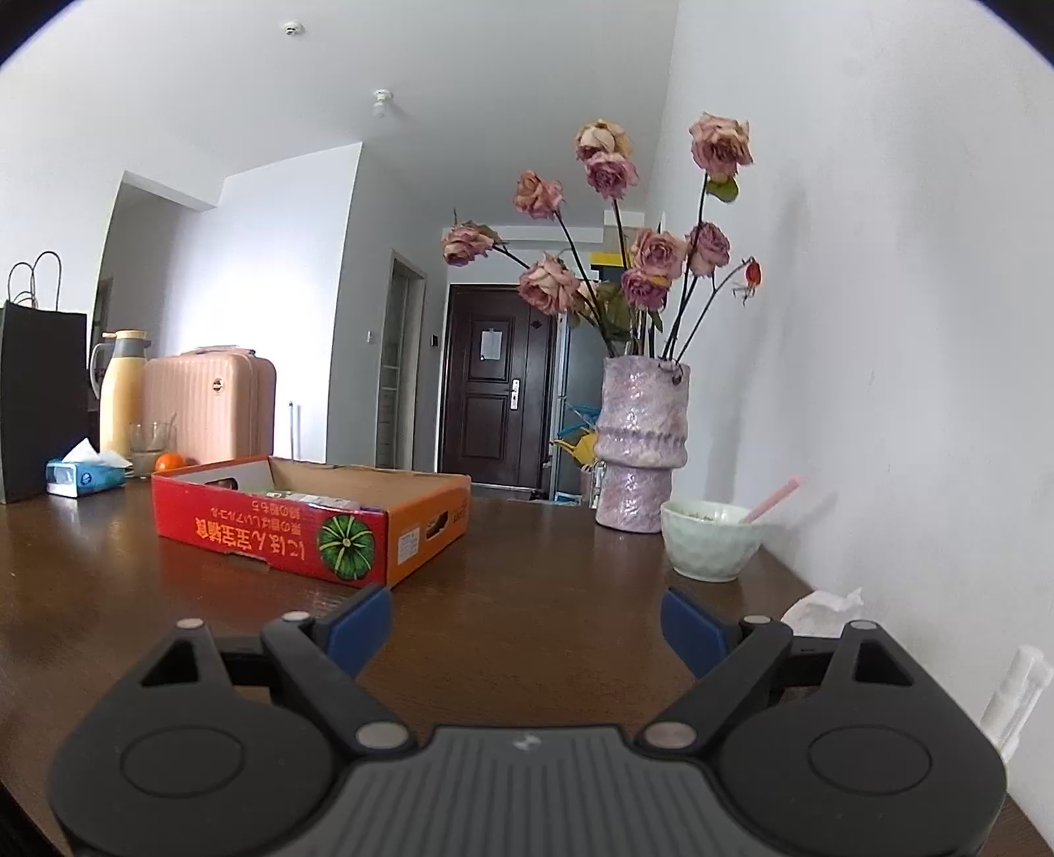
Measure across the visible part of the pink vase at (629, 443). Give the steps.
Physical size ~ 12.3 cm
Opposite edges: (596, 443), (684, 445)
Size in pixels = sqrt((684 - 596)**2 + (445 - 443)**2) = 88 px
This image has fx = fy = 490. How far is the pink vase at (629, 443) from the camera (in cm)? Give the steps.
Depth = focal length * physical size / size in pixels = 490 * 12.3 / 88 = 68.5 cm
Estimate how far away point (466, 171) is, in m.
3.247
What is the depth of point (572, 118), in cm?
238.7
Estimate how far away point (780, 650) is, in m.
0.076
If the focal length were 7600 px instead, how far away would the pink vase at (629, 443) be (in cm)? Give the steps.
Depth = focal length * physical size / size in pixels = 7600 * 12.3 / 88 = 1062.3 cm
